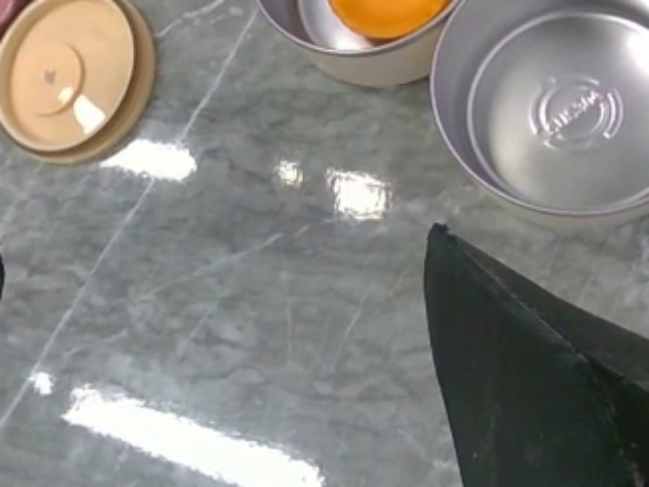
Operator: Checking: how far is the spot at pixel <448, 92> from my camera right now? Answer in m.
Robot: 0.362
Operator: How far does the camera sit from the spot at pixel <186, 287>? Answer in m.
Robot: 0.436
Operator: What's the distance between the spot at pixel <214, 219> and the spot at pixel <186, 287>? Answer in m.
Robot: 0.041
